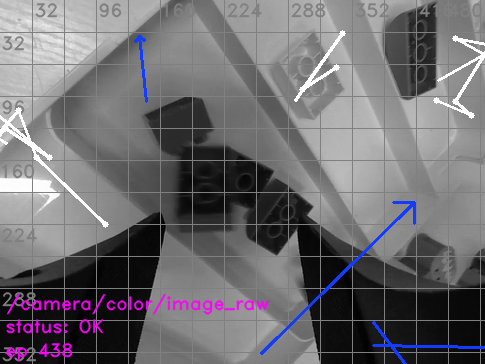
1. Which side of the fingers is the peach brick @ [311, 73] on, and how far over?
5.0 cm to the right
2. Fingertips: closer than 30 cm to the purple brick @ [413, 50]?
yes
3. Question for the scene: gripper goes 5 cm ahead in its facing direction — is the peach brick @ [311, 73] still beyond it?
yes
